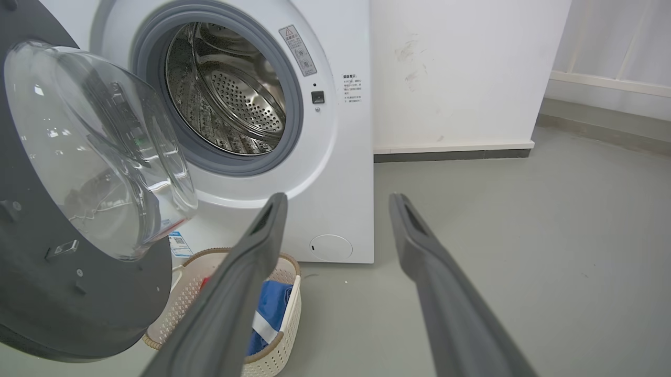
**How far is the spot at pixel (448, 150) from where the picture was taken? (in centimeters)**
110 cm

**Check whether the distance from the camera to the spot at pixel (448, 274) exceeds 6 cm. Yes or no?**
yes

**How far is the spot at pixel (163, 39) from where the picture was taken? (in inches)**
18 in

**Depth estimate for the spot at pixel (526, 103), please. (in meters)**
0.98 m

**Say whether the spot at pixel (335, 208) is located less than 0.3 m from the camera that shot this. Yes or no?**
no

